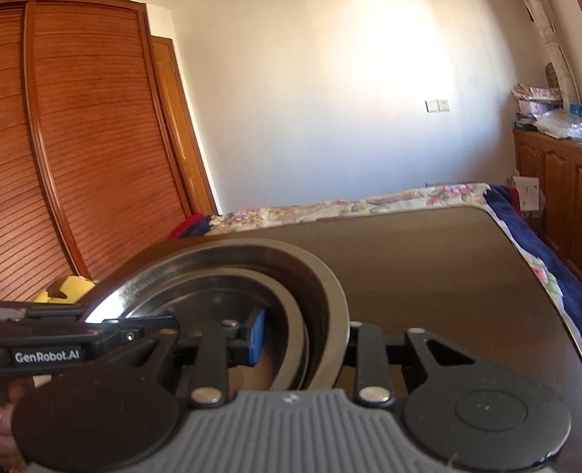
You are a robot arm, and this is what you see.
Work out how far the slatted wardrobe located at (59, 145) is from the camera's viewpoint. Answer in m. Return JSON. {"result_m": 0.73}
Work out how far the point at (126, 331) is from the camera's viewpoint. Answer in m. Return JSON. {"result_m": 0.13}
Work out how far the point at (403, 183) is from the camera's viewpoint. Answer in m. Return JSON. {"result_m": 1.91}
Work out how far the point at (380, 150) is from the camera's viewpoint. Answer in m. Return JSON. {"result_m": 1.88}
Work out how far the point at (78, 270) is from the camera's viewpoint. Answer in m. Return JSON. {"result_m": 0.80}
